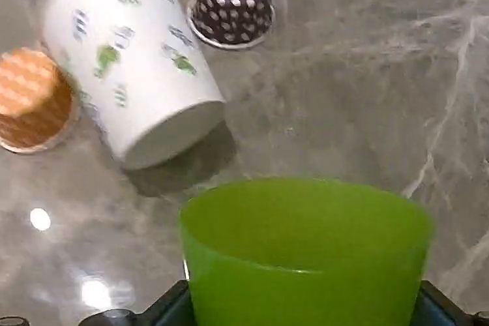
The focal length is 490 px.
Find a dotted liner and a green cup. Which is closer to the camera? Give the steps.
Dotted liner: at (230, 0), depth ≈ 23.6 cm
Green cup: at (302, 304), depth ≈ 10.4 cm
Compare the depths: 10.4 < 23.6
Closer: green cup
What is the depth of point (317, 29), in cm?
27.9
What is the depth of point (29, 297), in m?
0.187
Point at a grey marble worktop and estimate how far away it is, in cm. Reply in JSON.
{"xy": [433, 57], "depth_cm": 29.2}
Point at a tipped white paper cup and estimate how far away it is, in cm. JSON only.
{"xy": [133, 57], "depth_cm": 17.9}
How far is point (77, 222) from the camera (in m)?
0.205
